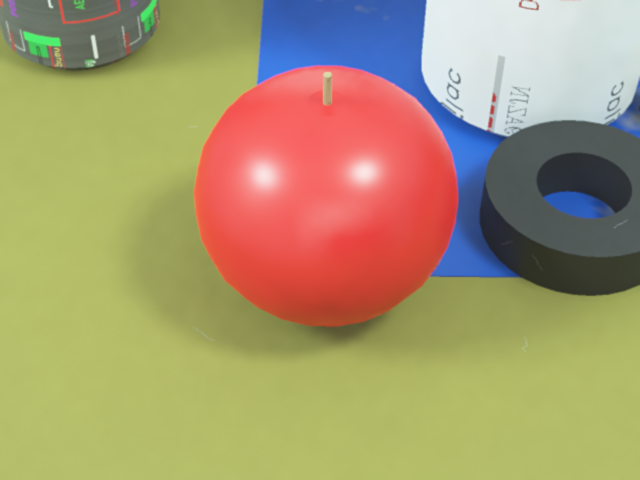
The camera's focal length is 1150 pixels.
Input: What depth does the camera see the point at (456, 257) at (centimeters)? Answer in JSON.
Output: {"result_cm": 38.9}
Input: What's the camera's distance to the point at (413, 23) (centimeters)? Answer in JSON.
Output: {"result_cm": 48.0}
Input: quick q: the point at (278, 35) farther from cam than the point at (38, 424)? Answer in JSON.
Output: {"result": true}
Input: Which of these two is further from the camera: the point at (354, 234), the point at (411, 303)? Answer in JSON.
Output: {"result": "point at (411, 303)"}
Input: Depth reading at the point at (342, 308) (centimeters)? Answer in JSON.
Output: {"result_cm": 33.3}
Input: Distance, the point at (456, 257) to the point at (354, 234) (centimeters)? Answer in JSON.
Output: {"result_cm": 8.0}
Input: What's the 3D distance the point at (342, 308) to the point at (38, 424) (centimeters)? Answer in JSON.
Output: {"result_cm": 9.8}
